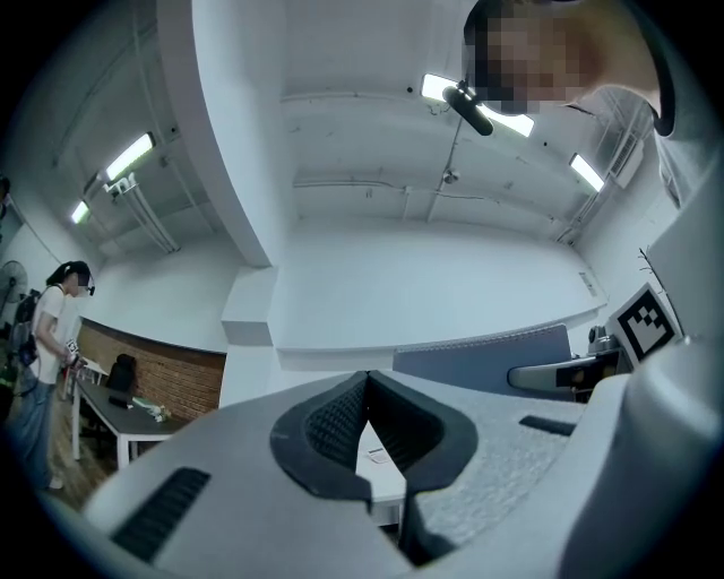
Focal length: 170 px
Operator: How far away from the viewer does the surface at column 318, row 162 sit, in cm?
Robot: Approximately 172.8 centimetres
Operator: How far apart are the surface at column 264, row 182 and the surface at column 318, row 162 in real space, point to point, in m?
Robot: Approximately 0.910 metres
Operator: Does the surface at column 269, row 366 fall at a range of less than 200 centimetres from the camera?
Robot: Yes
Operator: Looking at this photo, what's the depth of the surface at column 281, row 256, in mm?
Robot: Approximately 1576 millimetres
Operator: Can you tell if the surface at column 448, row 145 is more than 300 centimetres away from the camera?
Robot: No
